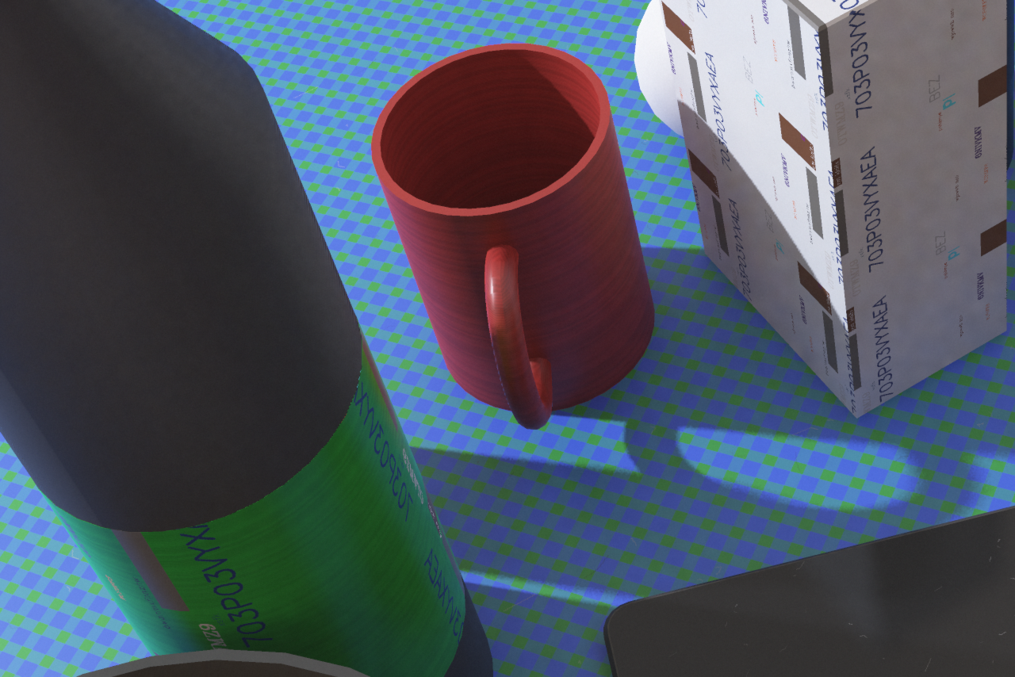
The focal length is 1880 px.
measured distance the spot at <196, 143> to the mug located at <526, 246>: 20.4 centimetres
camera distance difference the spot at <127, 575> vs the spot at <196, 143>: 7.7 centimetres
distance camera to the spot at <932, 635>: 54.1 centimetres
